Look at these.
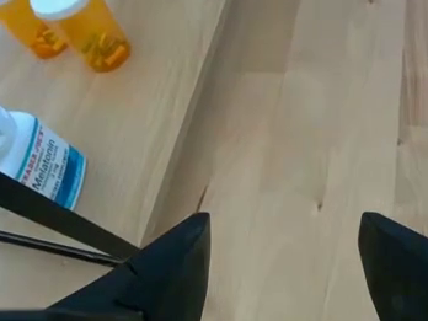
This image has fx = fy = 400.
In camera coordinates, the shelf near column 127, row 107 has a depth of 11.9 in.
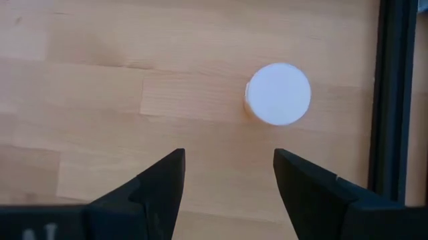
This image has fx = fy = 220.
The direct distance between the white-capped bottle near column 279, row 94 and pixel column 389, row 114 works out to 4.9 in.
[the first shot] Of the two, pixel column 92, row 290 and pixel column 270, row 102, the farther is pixel column 270, row 102.
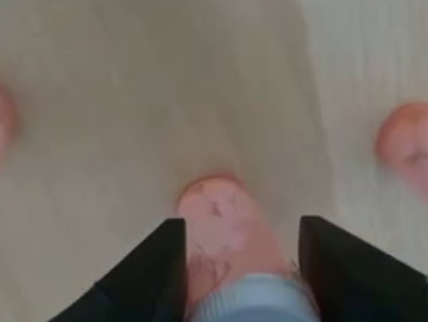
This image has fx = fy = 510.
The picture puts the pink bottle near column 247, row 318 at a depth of 3.0 in.
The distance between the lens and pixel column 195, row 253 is 3.8 in.
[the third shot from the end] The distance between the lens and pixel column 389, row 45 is 12.7 in.
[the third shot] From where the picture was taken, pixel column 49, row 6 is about 4.5 in away.
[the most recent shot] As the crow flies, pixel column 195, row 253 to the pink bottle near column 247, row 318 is 0.9 in.
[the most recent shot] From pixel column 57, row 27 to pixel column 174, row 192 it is 2.0 in.
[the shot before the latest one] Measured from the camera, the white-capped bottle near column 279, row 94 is 6.0 in away.
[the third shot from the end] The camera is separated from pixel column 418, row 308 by 2.8 in.
